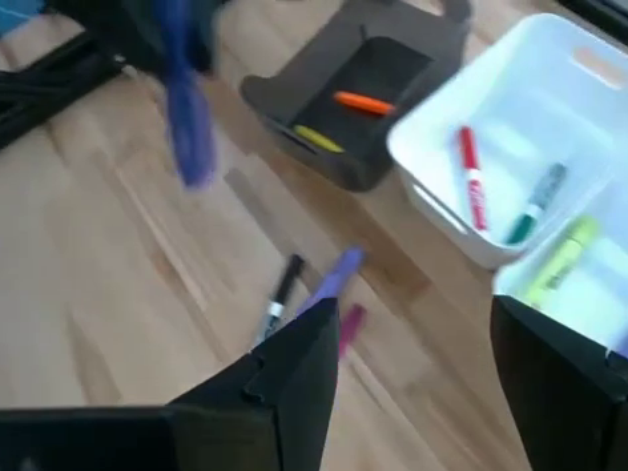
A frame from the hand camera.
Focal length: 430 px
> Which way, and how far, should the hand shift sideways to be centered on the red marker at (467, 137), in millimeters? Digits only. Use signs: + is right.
73
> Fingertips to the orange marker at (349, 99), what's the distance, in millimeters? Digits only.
374
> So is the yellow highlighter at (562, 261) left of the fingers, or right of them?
right
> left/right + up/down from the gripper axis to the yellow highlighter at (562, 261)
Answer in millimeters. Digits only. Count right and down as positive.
[137, 82]
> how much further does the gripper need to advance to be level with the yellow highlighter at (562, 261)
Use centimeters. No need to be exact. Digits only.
22
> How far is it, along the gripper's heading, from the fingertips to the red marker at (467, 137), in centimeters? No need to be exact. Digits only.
32
